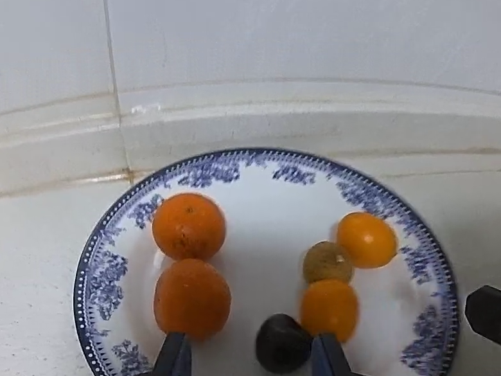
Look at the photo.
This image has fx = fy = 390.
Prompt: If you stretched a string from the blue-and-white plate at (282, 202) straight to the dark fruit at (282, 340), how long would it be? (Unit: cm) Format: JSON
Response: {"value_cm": 11.5}

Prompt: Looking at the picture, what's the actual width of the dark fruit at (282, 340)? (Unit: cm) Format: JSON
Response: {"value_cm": 2.6}

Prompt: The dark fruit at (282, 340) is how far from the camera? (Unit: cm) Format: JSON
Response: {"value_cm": 17.2}

